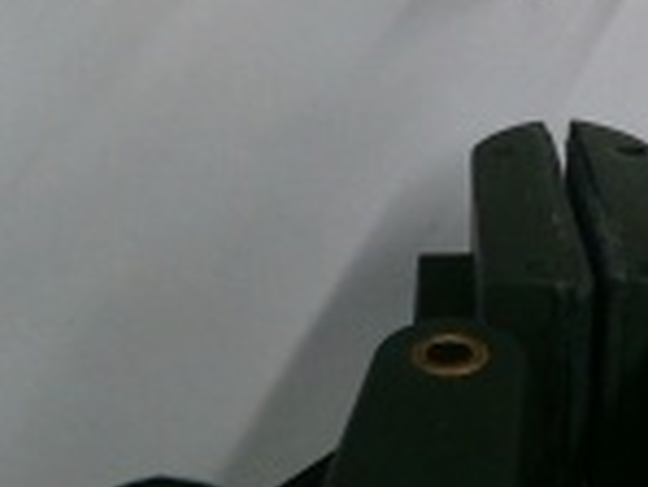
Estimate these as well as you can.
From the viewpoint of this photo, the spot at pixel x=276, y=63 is 0.132 meters away.
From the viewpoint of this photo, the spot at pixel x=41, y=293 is 0.122 meters away.
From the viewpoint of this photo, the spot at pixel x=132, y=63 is 0.133 meters away.
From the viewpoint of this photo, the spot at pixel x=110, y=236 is 0.124 meters away.
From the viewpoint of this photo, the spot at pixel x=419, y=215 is 0.122 meters away.
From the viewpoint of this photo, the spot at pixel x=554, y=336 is 0.076 meters away.
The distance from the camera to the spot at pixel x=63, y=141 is 0.129 meters.
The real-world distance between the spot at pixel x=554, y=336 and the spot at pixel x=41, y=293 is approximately 0.070 meters.
